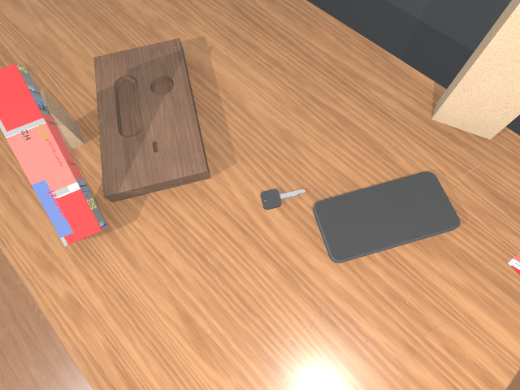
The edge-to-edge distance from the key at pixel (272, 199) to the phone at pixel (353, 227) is 19 mm.
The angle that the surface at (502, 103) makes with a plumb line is 0°.
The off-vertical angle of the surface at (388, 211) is 90°.
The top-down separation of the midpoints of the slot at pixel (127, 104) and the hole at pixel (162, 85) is 51 mm.
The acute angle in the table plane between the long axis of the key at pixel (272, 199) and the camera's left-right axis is 13°.
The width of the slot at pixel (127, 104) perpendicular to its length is 32 mm.
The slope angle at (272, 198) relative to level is 0°.
